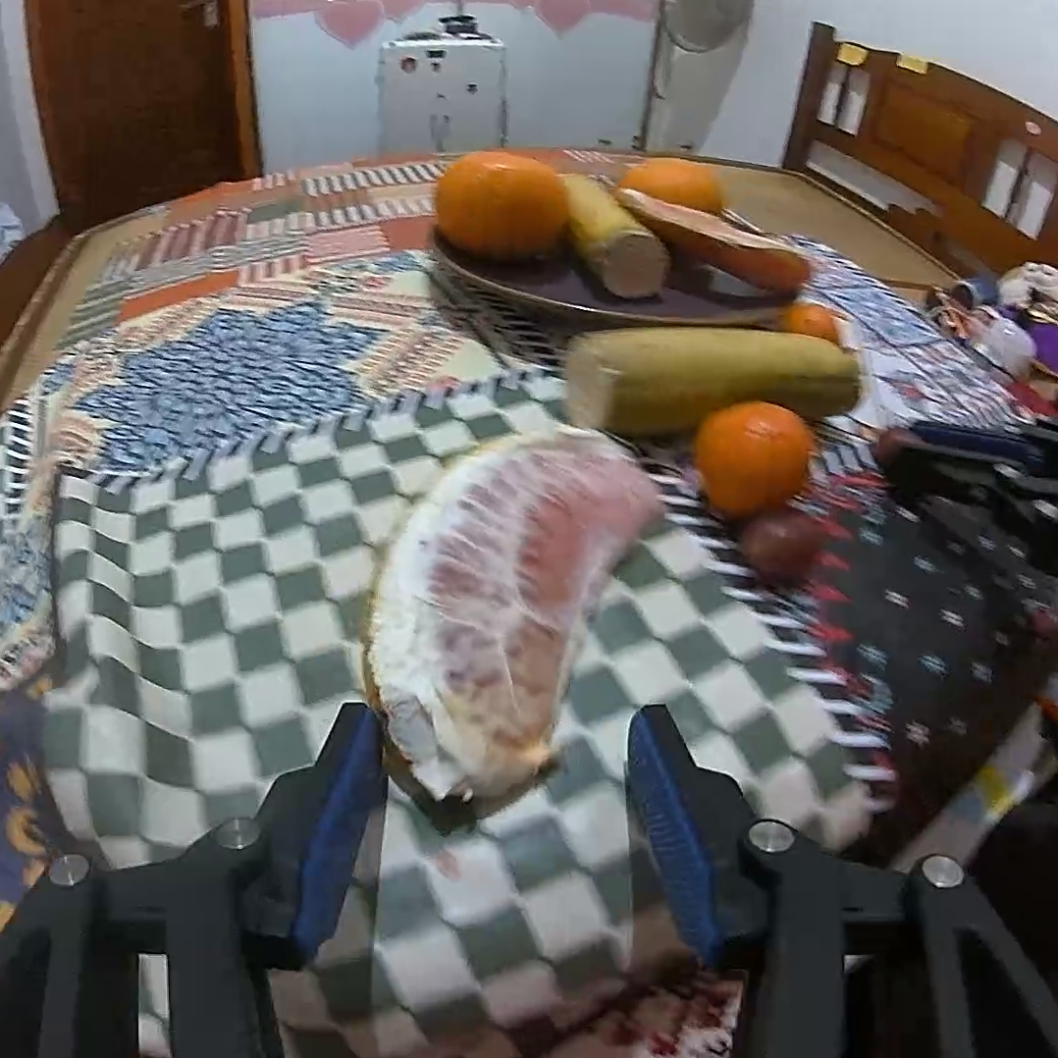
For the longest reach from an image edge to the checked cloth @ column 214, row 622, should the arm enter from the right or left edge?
right

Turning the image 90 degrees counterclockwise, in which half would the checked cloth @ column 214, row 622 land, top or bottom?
bottom

